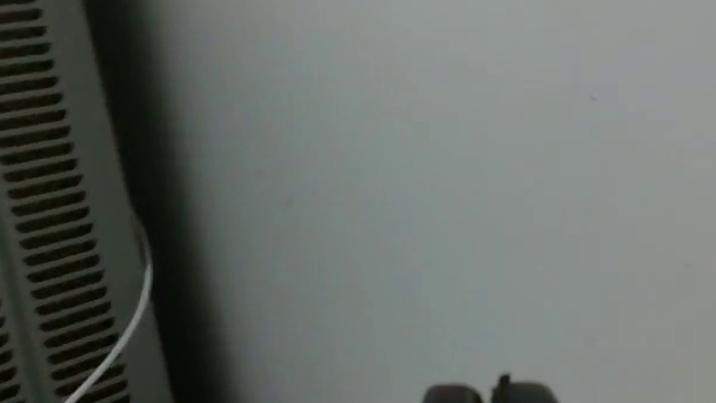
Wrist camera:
Prompt: So how far away from us is the spot at pixel <303, 66> in this picture? Roughly is fine. Tell me briefly.
Response: It's roughly 85 cm from the lens.

Prompt: is the spot at pixel <459, 22> further away than 50 cm from cam
Answer yes or no.
Response: yes

Prompt: Which has the larger distance to the camera, the spot at pixel <207, 155> or the spot at pixel <608, 71>? Tell me briefly.
Response: The spot at pixel <207, 155>, it's more distant.

